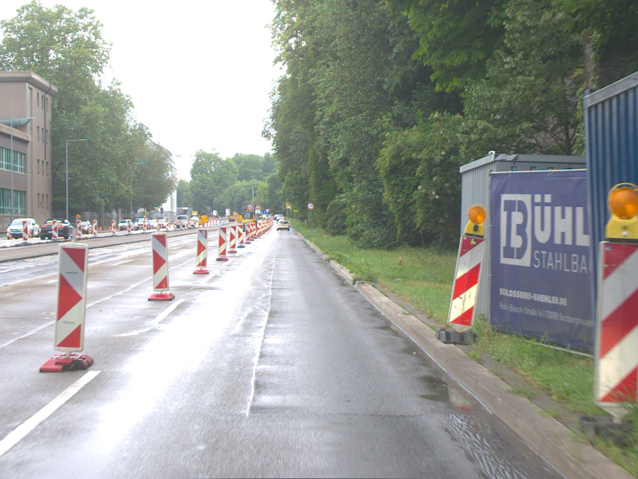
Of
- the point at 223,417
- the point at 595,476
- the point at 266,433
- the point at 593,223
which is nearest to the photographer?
the point at 595,476

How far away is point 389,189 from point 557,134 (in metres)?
26.4

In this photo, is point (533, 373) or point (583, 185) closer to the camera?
point (533, 373)

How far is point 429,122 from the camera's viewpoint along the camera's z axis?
4595 centimetres

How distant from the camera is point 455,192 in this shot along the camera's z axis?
43.7 meters

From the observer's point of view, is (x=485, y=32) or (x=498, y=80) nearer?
(x=498, y=80)

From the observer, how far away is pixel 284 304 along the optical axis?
23595 mm

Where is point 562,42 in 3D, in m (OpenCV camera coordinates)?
(4.17, -3.35, 23.44)

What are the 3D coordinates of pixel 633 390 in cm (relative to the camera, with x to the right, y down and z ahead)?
(197, 94, 858)

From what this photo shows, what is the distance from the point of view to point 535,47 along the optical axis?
23.5 metres

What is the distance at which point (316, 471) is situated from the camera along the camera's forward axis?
8311 mm

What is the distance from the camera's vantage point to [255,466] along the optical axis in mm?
8545

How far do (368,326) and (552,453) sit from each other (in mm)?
10388

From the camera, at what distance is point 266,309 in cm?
2232

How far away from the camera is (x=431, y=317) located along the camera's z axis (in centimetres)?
1928

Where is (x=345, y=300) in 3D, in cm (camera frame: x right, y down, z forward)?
(48, 111, 2490)

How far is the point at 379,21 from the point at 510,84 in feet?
116

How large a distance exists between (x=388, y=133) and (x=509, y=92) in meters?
30.4

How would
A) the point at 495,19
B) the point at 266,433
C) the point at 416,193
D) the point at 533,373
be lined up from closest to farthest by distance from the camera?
the point at 266,433
the point at 533,373
the point at 495,19
the point at 416,193

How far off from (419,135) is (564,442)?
3762 centimetres

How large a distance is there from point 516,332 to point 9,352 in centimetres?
560

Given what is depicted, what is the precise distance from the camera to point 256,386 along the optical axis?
1236cm

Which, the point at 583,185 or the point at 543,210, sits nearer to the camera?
the point at 583,185
